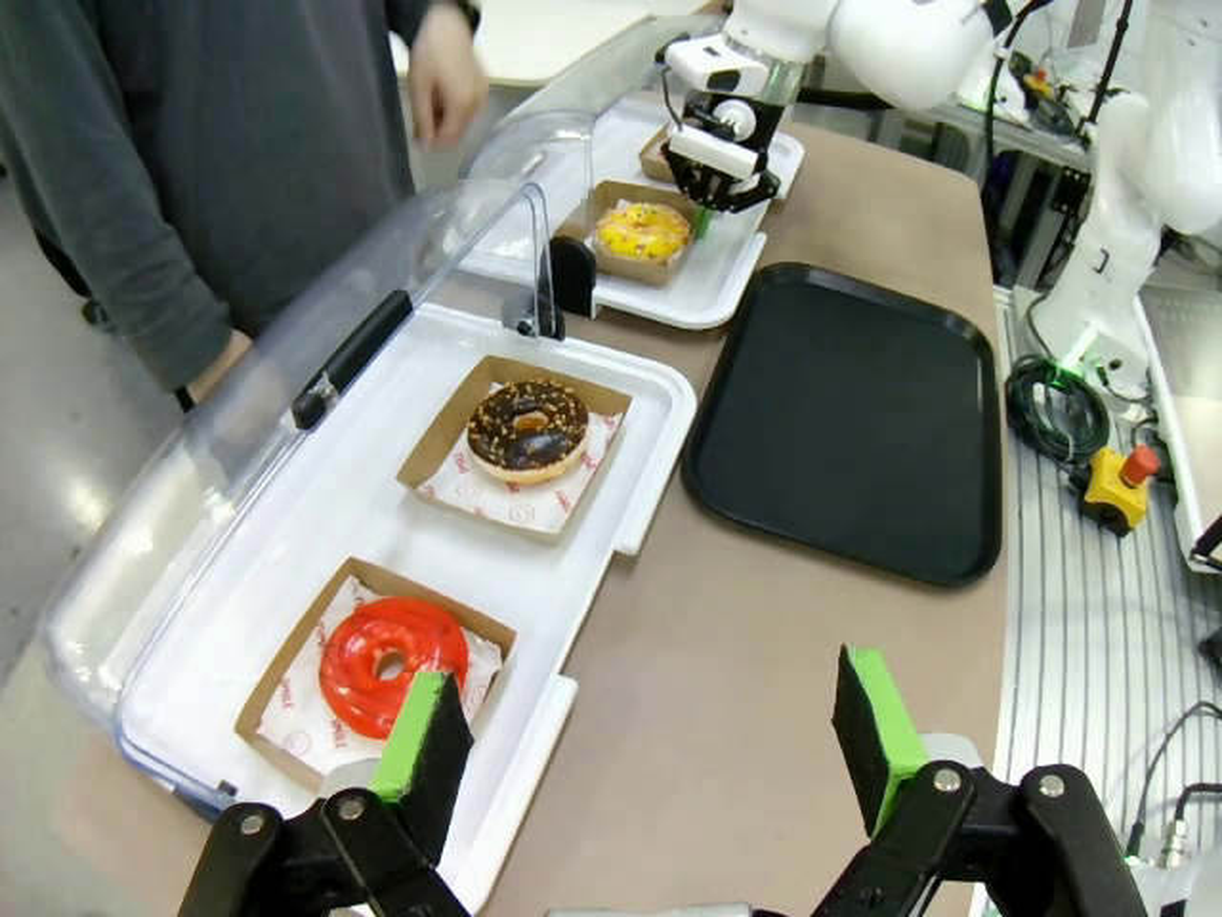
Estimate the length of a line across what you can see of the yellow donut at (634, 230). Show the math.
Real span ≈ 9.6 cm
Edges: (596, 232), (690, 232)
Span in the image = 690 - 596 = 94 px
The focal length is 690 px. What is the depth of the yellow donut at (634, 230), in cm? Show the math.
Distance = focal length * real span / span in the image = 690 * 9.6 / 94 = 70.5 cm
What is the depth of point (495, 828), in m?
0.350
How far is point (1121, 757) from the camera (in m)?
0.502
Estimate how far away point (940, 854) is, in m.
0.084
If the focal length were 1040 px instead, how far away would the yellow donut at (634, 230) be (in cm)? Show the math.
Distance = focal length * real span / span in the image = 1040 * 9.6 / 94 = 106.2 cm
